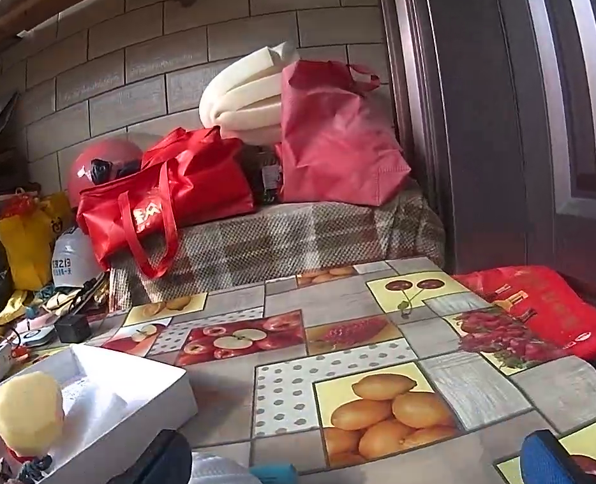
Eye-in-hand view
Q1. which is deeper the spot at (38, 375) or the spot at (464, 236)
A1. The spot at (464, 236)

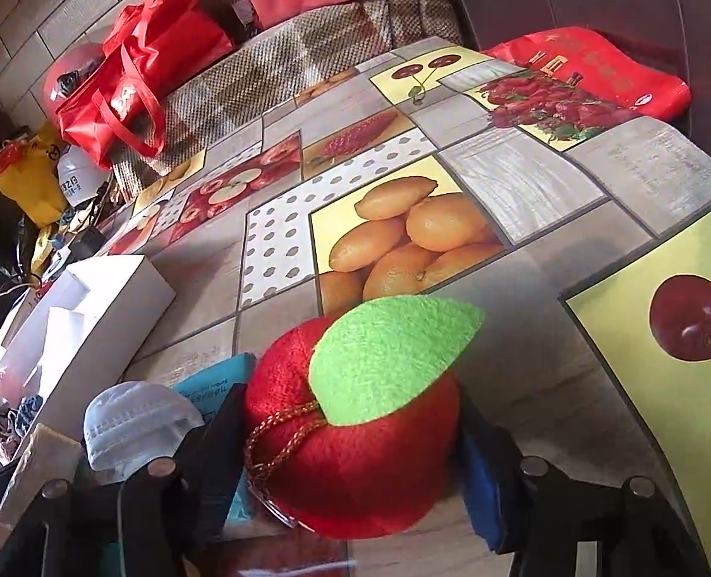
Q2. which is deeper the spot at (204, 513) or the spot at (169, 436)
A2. The spot at (169, 436)

